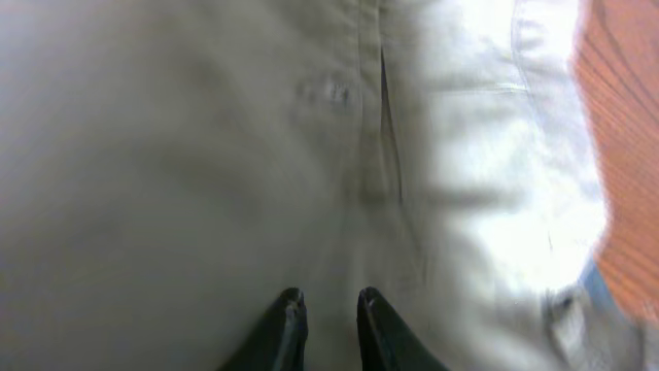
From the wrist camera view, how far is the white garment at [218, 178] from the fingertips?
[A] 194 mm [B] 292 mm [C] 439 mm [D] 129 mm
D

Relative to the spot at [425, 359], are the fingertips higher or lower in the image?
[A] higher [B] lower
A

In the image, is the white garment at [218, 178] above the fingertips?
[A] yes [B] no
A

